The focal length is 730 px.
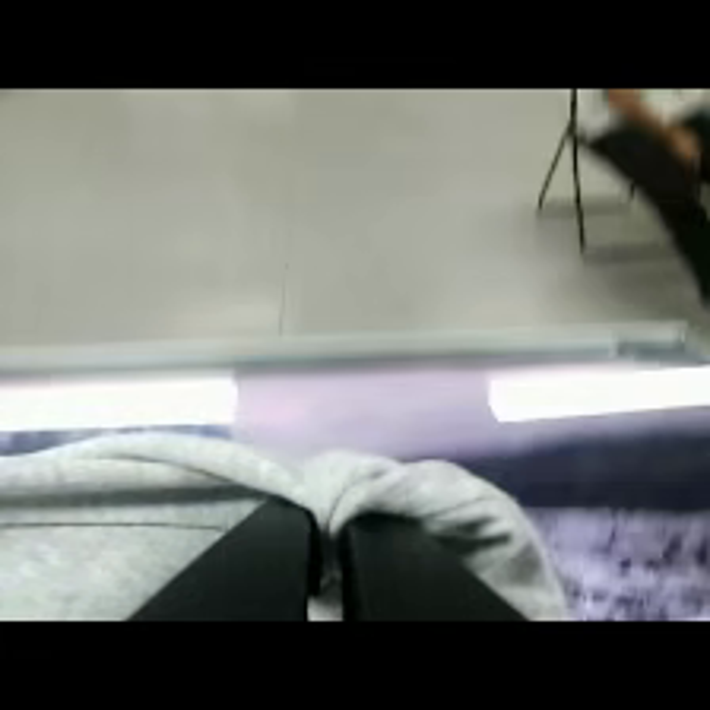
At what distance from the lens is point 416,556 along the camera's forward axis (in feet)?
0.390

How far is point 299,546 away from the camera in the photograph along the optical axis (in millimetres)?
126

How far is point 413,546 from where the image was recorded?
0.123 metres

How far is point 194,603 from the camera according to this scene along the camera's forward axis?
0.101 m

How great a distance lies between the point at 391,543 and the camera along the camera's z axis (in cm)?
12.5

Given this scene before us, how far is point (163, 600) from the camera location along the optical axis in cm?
10.2

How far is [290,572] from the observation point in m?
0.115

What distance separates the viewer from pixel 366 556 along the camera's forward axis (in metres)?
0.121
